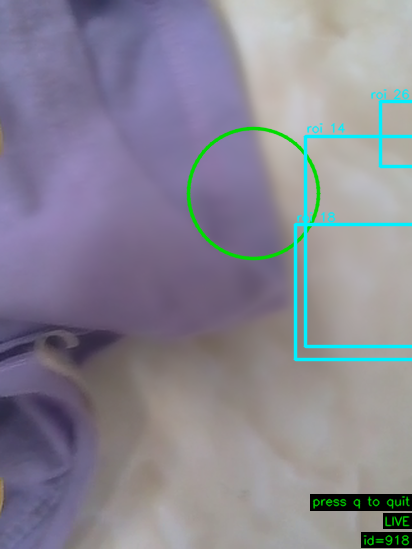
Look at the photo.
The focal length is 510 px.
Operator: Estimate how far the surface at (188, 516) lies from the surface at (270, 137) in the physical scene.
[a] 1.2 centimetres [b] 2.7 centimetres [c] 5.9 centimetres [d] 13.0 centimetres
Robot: [d] 13.0 centimetres
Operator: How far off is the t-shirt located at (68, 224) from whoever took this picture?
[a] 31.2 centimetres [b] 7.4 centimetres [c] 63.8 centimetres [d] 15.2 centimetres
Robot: [d] 15.2 centimetres
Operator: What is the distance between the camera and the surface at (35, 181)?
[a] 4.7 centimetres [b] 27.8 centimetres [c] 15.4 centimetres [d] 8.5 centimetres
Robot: [c] 15.4 centimetres
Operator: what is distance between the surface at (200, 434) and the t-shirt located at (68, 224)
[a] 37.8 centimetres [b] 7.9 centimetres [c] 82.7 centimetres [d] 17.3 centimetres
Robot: [b] 7.9 centimetres
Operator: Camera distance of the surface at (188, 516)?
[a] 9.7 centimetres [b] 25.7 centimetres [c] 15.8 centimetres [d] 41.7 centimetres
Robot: [c] 15.8 centimetres
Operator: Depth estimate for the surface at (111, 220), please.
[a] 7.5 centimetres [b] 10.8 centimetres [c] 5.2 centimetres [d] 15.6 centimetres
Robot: [d] 15.6 centimetres
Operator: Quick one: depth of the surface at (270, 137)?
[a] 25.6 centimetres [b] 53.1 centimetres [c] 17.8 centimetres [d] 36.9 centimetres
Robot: [c] 17.8 centimetres
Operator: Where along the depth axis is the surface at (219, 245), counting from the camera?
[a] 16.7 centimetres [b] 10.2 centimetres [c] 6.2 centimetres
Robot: [a] 16.7 centimetres
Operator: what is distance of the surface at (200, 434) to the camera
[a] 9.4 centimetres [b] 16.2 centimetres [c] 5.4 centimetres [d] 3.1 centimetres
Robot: [b] 16.2 centimetres
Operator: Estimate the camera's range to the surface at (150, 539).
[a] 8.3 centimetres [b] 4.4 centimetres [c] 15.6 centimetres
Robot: [c] 15.6 centimetres
